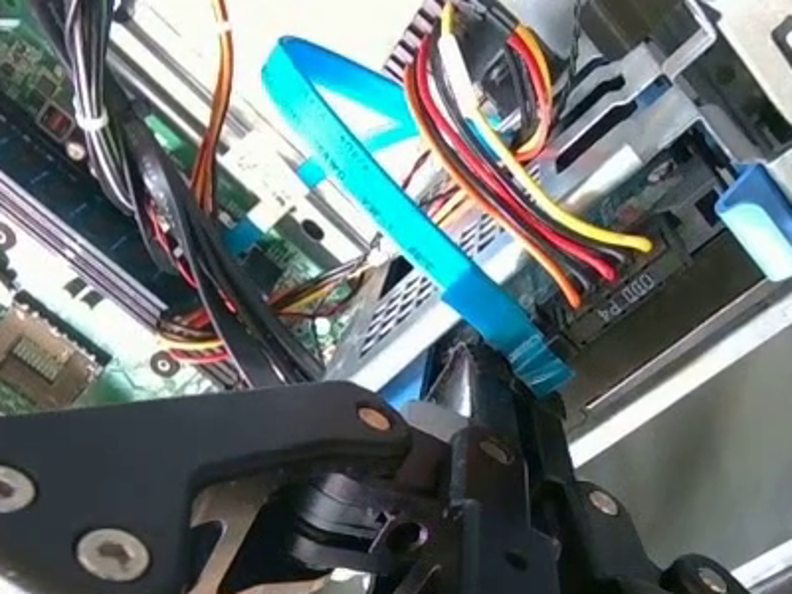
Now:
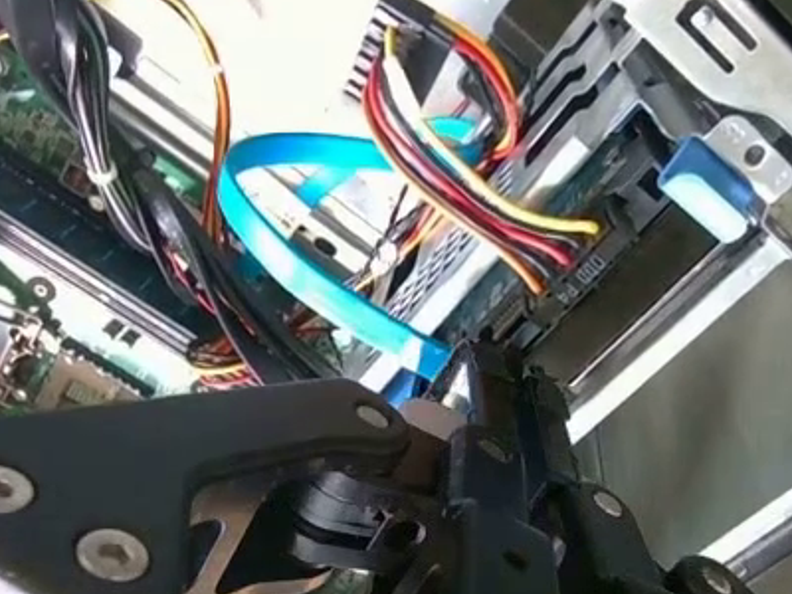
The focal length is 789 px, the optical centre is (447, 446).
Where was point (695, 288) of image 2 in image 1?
[728, 319]
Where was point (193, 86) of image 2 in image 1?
[193, 41]
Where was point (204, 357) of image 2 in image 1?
[175, 329]
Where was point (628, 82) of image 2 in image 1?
[683, 97]
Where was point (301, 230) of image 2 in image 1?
[293, 211]
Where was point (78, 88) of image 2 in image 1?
[77, 21]
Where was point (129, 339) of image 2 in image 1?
[91, 300]
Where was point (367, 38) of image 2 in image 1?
[420, 13]
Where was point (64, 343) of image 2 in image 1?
[18, 296]
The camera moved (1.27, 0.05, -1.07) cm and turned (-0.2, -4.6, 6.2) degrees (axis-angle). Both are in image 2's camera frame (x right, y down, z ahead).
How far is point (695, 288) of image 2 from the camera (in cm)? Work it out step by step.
In image 1: (728, 319)
Lens distortion: small
Without the rotation = (728, 319) rotated by (0.2, 4.6, -6.2) degrees = (785, 278)
Parallax in x = 785 - 695 = 90 px
Pixels from centre = 785 - 447 = 338 px
Depth = (focal length * move right - pixels from centre * move ahead) / parallax = (789 * 1.27 - 338 * (-1.07)) / 90 = (1002.03 - (-361.66)) / 90 = 1363.69 / 90 = 15.2 cm
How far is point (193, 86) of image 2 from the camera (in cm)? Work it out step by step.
In image 1: (193, 41)
Lens distortion: small
Without the rotation = (193, 41) rotated by (0.2, 4.6, -6.2) degrees = (220, 73)
Parallax in x = 220 - 193 = 27 px
Pixels from centre = 220 - 447 = -227 px
Depth = (focal length * move right - pixels from centre * move ahead) / parallax = (789 * 1.27 - (-227) * (-1.07)) / 27 = (1002.03 - 242.89) / 27 = 759.14 / 27 = 28.1 cm
